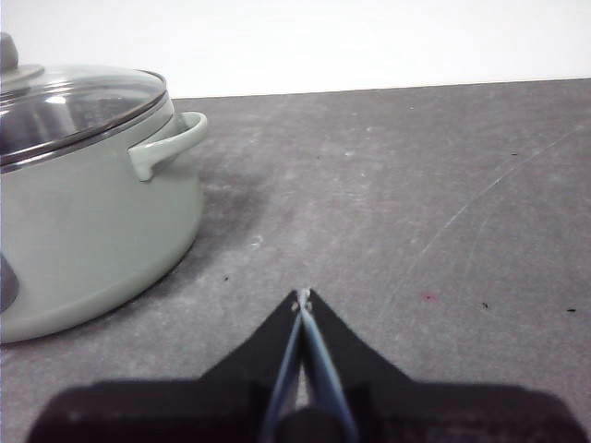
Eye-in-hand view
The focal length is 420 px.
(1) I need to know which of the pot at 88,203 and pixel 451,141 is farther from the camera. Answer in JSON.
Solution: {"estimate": "pixel 451,141"}
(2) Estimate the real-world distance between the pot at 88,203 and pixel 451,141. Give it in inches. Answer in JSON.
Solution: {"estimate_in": 16.2}
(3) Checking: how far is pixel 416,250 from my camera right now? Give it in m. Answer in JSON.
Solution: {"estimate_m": 0.342}
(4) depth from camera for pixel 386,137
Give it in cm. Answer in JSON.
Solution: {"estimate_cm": 54.6}
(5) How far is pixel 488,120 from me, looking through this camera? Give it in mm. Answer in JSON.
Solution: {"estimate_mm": 553}
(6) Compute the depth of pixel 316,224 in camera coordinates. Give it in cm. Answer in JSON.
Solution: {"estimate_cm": 39.2}
